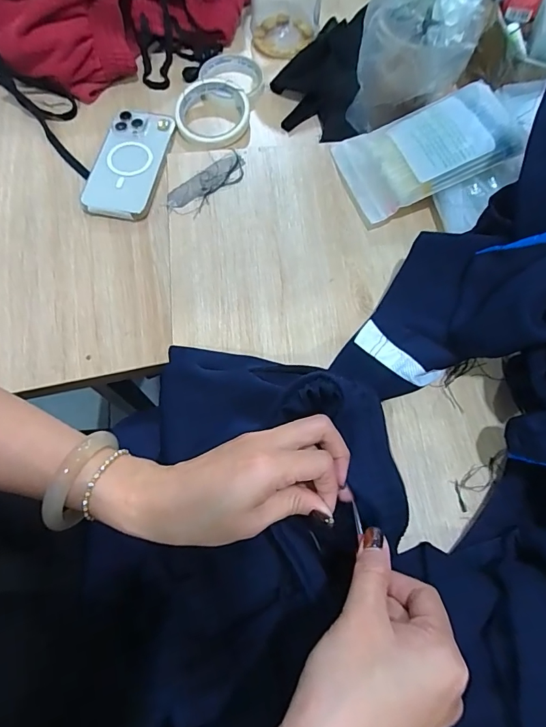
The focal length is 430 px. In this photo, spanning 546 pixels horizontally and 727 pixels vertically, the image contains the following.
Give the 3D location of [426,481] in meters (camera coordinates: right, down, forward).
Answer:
(0.133, 0.102, 0.370)

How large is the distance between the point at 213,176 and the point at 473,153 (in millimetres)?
272

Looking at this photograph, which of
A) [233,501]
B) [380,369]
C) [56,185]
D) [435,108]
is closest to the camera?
[233,501]

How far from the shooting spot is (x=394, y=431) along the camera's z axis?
383mm

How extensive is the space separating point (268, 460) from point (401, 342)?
0.195 m

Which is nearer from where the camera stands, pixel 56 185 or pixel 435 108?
pixel 435 108

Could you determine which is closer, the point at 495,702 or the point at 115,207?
the point at 495,702

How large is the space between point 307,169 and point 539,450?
1.198 ft

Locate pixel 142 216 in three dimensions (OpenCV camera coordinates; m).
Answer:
(-0.153, -0.173, 0.503)

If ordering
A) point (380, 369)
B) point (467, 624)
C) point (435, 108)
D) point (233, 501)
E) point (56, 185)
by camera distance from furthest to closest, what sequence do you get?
point (56, 185) > point (435, 108) > point (380, 369) > point (467, 624) > point (233, 501)

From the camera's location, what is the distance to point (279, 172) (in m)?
0.480

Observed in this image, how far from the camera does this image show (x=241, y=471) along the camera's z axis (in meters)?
0.261

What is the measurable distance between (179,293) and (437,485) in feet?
0.991

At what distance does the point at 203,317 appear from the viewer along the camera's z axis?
422mm

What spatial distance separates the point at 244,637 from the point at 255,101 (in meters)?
0.607

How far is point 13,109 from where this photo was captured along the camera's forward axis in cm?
56.1

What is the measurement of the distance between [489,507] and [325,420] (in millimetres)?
173

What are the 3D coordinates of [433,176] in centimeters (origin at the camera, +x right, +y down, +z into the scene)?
(16.1, -18.8, 43.0)

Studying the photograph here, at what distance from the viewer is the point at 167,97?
23.60 inches

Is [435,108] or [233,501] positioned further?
[435,108]

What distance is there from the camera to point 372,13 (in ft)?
1.417

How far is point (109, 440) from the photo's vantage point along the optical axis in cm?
30.0

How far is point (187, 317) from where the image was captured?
0.424m
